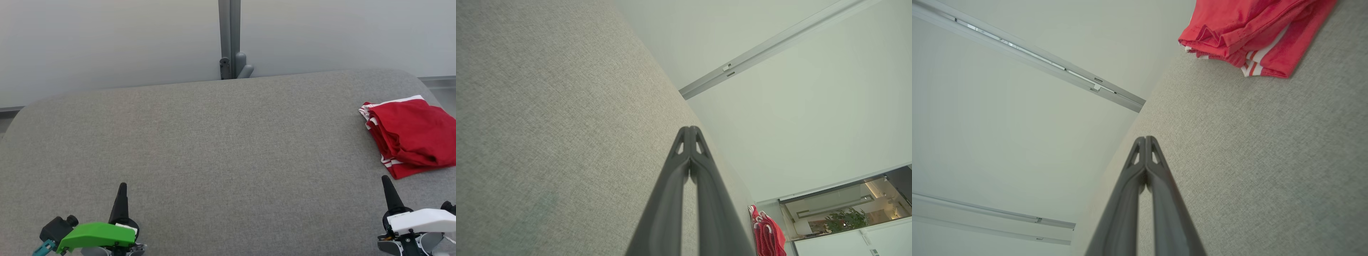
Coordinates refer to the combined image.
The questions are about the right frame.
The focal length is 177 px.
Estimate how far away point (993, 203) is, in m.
1.017
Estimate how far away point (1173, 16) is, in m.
0.665
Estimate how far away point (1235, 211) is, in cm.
16.5
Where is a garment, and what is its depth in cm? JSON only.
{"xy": [1254, 32], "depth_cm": 15.6}
